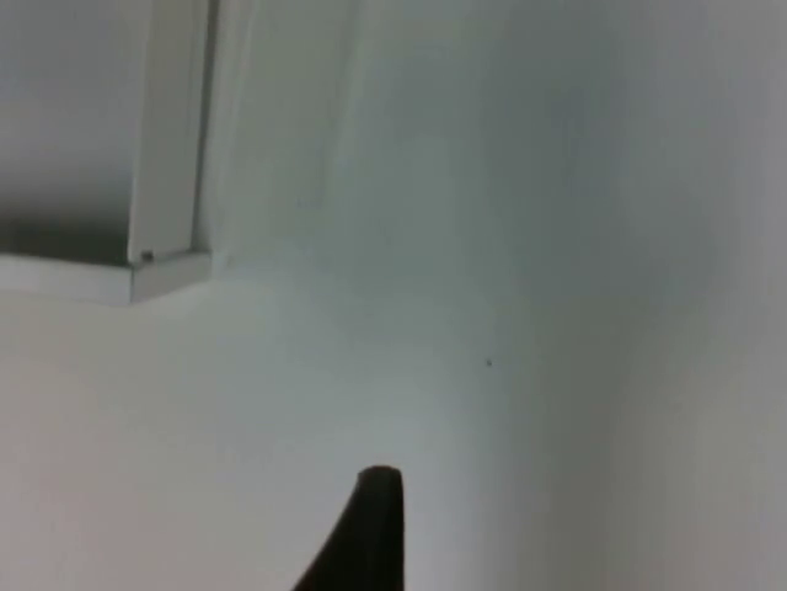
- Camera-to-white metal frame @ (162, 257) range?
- The white metal frame @ (162, 257) sits about 269 millimetres away.
